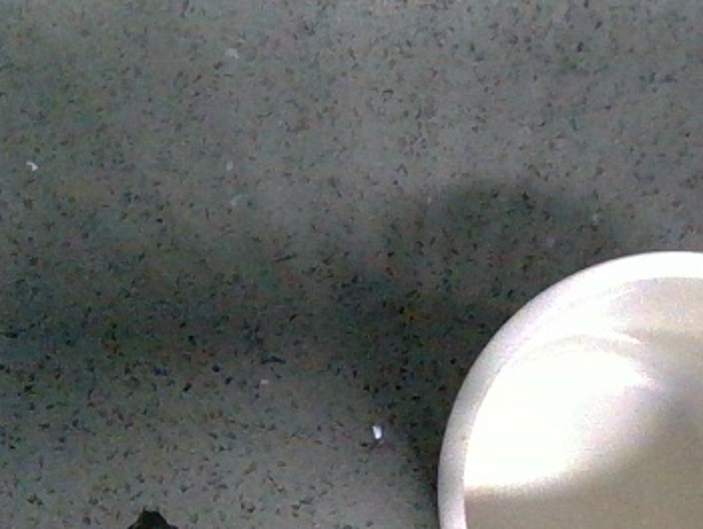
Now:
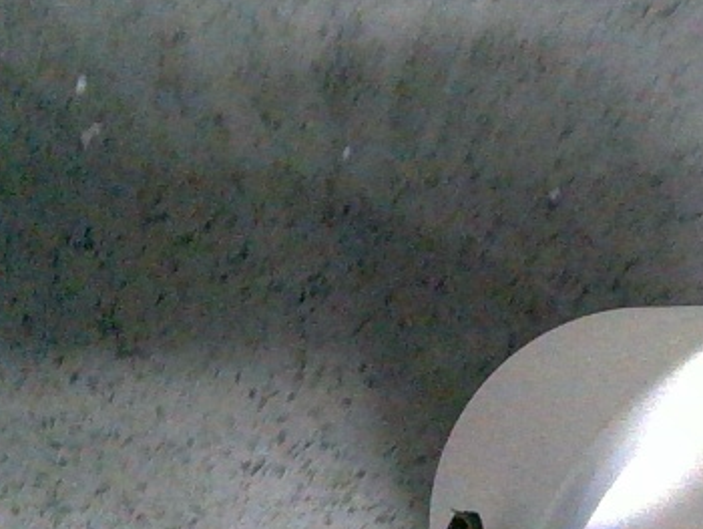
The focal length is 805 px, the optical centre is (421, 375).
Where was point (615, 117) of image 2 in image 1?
[636, 154]
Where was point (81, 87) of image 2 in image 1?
[230, 165]
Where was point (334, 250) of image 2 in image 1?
[424, 269]
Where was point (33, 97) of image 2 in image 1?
[196, 175]
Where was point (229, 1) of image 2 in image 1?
[335, 97]
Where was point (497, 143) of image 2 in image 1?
[544, 181]
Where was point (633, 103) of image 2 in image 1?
[649, 143]
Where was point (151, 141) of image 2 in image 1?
[283, 199]
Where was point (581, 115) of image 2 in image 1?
[608, 155]
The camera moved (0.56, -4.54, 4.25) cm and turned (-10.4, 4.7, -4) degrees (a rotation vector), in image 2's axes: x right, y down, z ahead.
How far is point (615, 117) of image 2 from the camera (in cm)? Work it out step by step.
In image 1: (636, 154)
Lens distortion: small
With the camera's turn undone = (636, 154) rotated by (10.4, -4.7, 4) degrees = (599, 8)
Disparity in y = 8 − 117 = -109 px
Pixels from centre = 8 − 375 = -367 px
Depth = (focal length × move down − pixels from centre × move ahead) ÷ disparity = (805 × (-4.54) − (-367) × 4.25) ÷ (-109) = (-3654.7 − (-1559.75)) ÷ (-109) = -2094.95 ÷ (-109) = 19.2 cm
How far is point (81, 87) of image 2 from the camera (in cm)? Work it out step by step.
In image 1: (230, 165)
Lens distortion: small
With the camera's turn undone = (230, 165) rotated by (10.4, -4.7, 4) degrees = (164, -25)
Disparity in y = -25 − 87 = -112 px
Pixels from centre = -25 − 375 = -400 px
Depth = (focal length × move down − pixels from centre × move ahead) ÷ disparity = (805 × (-4.54) − (-400) × 4.25) ÷ (-112) = (-3654.7 − (-1700)) ÷ (-112) = -1954.7 ÷ (-112) = 17.5 cm
